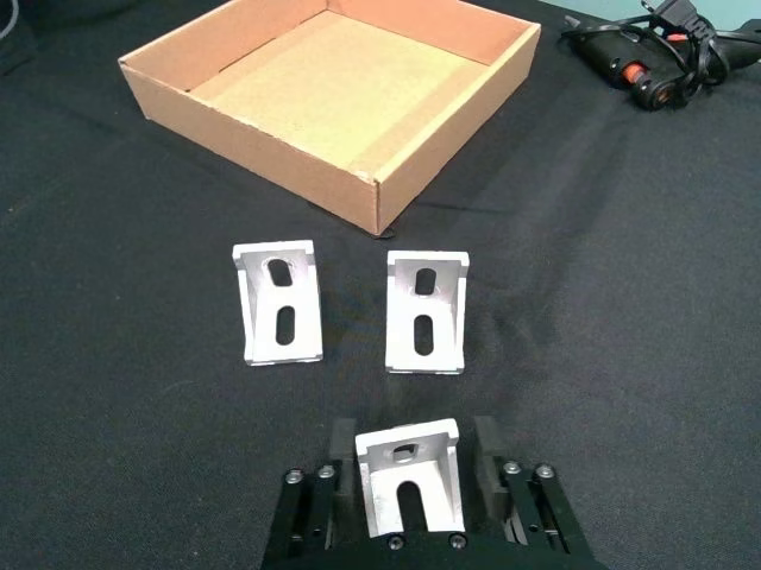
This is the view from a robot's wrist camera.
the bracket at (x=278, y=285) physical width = 1.4 in.
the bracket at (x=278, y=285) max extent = 2.2 in.
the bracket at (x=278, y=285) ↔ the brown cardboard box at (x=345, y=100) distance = 6.5 in.
